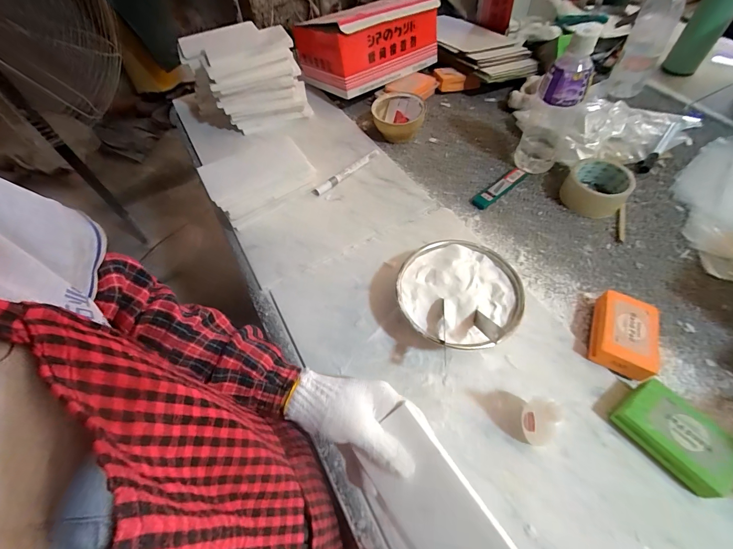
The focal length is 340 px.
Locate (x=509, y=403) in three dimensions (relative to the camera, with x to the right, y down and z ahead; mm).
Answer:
(160, 144, 381)

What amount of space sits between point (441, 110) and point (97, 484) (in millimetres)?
753

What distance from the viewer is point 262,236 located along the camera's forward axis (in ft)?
1.771

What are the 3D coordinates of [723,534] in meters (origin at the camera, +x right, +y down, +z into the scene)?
(0.321, 0.234, 0.307)

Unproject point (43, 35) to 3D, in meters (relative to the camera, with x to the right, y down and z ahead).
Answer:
(-0.873, -0.647, 0.922)

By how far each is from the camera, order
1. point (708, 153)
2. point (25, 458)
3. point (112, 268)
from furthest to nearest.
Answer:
point (708, 153) → point (112, 268) → point (25, 458)

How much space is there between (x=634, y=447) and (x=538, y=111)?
52.6 cm

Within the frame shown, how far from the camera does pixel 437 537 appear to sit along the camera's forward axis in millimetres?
295

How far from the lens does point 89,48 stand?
0.923 meters

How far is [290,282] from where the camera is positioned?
0.492m

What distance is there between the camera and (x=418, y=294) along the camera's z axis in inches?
16.28

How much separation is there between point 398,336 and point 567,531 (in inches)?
9.63

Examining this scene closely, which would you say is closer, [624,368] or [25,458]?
[25,458]

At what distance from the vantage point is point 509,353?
0.409 metres

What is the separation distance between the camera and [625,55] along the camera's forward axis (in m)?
0.672

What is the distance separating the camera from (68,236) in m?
0.246

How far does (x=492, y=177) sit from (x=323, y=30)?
17.14 inches

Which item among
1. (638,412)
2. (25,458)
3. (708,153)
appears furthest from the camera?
(708,153)

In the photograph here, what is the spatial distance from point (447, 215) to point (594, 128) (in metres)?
0.303

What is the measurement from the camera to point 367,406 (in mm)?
312

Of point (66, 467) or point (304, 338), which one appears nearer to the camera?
point (66, 467)

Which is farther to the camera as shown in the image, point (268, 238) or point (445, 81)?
point (445, 81)

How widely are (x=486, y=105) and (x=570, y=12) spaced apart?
35.0 centimetres
